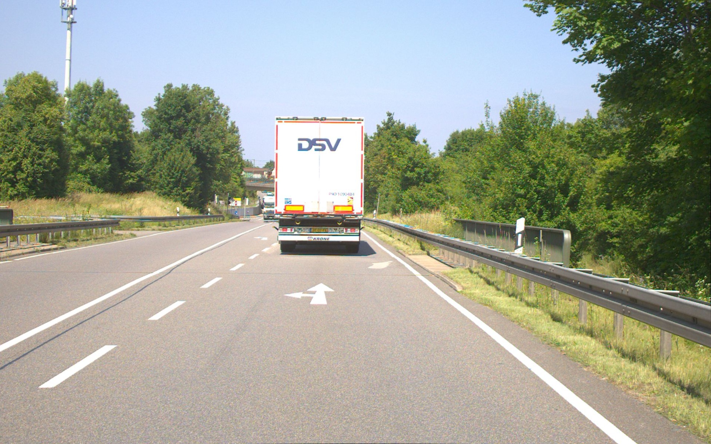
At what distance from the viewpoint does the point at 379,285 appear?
23.1 meters

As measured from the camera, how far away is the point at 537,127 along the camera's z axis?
46473 mm

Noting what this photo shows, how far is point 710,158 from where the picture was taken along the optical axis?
78.9 feet

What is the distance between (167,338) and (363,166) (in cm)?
2220

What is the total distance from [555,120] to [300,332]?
3376 cm

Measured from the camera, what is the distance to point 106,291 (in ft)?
66.8

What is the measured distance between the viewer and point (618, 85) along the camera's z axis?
2861cm

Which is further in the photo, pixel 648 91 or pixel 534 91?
pixel 534 91

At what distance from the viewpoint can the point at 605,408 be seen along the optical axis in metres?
9.38

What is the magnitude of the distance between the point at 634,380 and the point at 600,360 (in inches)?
43.0

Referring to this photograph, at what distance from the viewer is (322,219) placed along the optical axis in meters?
39.1

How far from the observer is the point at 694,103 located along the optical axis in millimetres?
23373

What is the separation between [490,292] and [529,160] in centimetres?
2573

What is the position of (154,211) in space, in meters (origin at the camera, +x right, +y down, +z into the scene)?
(-10.85, -0.31, 69.30)

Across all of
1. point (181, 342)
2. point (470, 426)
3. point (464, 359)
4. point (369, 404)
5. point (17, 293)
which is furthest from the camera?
point (17, 293)

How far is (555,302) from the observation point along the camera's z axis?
1808 cm

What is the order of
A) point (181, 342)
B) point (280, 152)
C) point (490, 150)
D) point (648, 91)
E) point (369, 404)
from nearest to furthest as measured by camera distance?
point (369, 404), point (181, 342), point (648, 91), point (280, 152), point (490, 150)

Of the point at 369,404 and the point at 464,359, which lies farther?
the point at 464,359

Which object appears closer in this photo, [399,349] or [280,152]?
[399,349]

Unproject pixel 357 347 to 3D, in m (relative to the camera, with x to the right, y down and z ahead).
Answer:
(0.04, 1.32, 12.92)

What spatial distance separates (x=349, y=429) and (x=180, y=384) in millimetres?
2298

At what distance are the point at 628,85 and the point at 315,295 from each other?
11175 millimetres

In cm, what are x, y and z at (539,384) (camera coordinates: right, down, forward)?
(157, 140, 1068)
